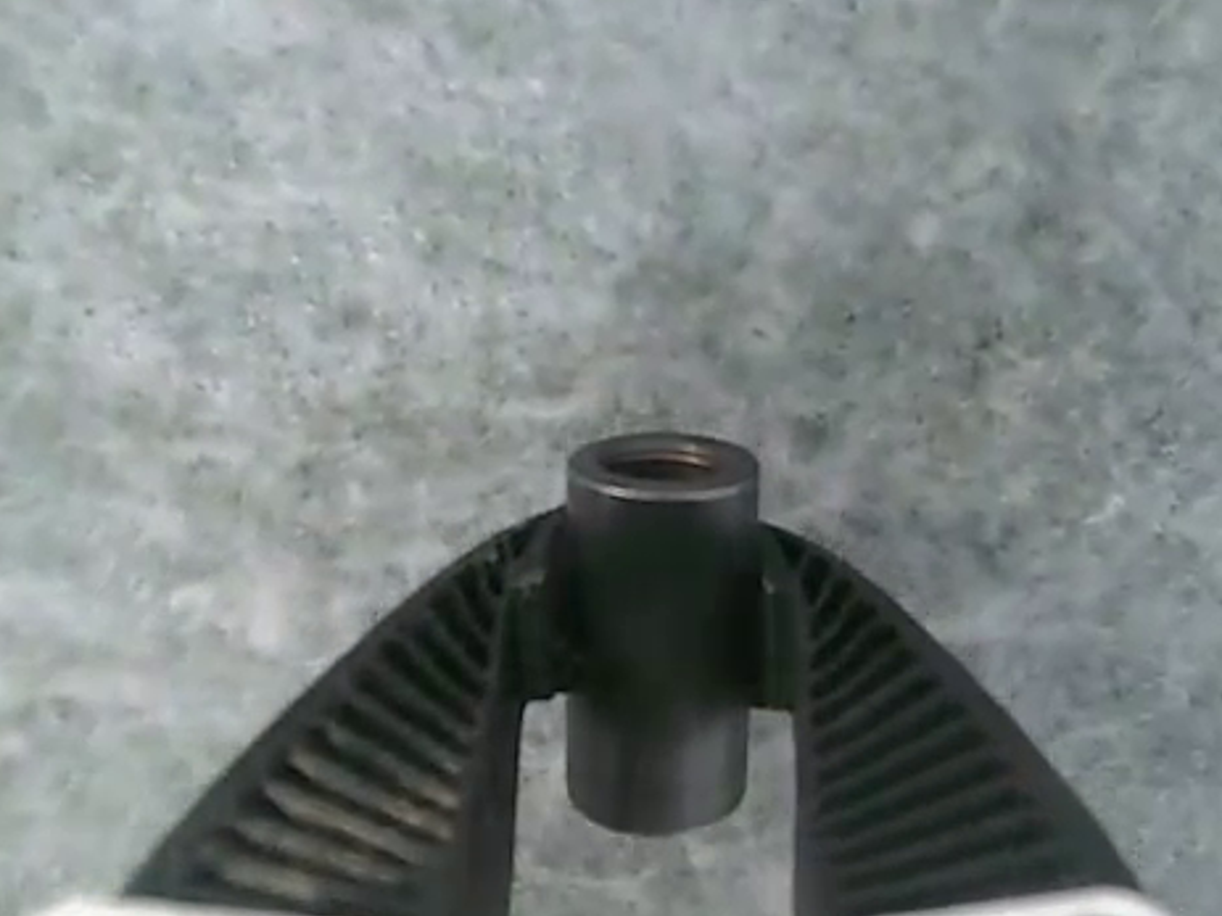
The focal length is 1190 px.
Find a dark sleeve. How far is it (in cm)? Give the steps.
Location: (661, 624)
Edge pixels: (662, 434), (673, 832)
Apparent span = √((673 − 662)² + (832 − 434)²) = 398 px
Actual span ≈ 4.0 cm
Distance = focal length × actual span ÷ apparent span = 1190 × 4.0 ÷ 398 = 12.0 cm
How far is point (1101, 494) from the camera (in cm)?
14.0
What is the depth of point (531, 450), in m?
0.14
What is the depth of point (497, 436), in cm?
13.6
